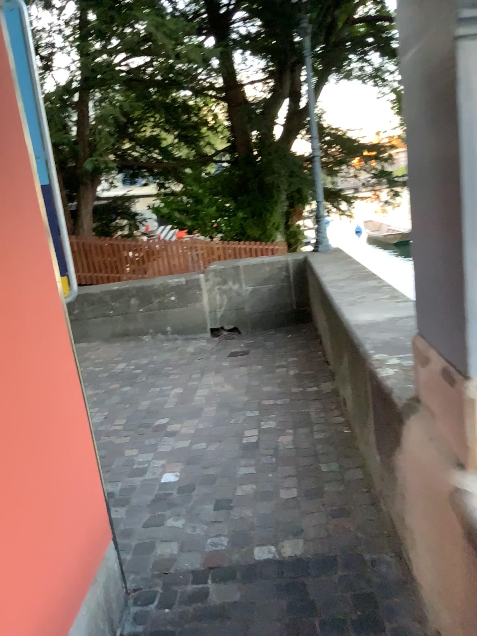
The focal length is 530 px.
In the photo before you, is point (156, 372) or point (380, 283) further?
point (156, 372)

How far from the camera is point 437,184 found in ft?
4.10

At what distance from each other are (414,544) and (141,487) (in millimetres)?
1463

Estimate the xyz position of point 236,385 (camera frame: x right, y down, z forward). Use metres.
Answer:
(-0.01, 0.59, 4.19)

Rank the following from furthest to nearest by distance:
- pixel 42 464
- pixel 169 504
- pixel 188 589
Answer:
pixel 169 504
pixel 188 589
pixel 42 464

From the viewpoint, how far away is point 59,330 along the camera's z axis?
1586 millimetres

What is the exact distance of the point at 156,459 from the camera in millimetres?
3000

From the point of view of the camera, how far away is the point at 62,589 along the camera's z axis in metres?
1.40

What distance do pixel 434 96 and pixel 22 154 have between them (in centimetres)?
107

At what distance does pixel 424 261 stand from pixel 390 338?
3.30 feet

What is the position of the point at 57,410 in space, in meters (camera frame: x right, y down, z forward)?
(-0.50, 0.28, 1.48)

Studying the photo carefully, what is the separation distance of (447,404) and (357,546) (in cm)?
93

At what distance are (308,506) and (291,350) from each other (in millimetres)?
2691

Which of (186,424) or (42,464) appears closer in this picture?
(42,464)

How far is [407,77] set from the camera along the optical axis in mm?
1467

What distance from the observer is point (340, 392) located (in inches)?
139

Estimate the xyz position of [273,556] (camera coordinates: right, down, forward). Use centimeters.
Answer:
(14, 95, 206)

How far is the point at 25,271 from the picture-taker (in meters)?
1.40

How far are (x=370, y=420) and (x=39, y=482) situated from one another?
5.26 ft

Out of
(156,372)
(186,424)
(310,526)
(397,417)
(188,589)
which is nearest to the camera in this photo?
(397,417)

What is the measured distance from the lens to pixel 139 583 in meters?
1.97

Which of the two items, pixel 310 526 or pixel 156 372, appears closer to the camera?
pixel 310 526

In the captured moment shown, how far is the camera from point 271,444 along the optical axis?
3.03 meters
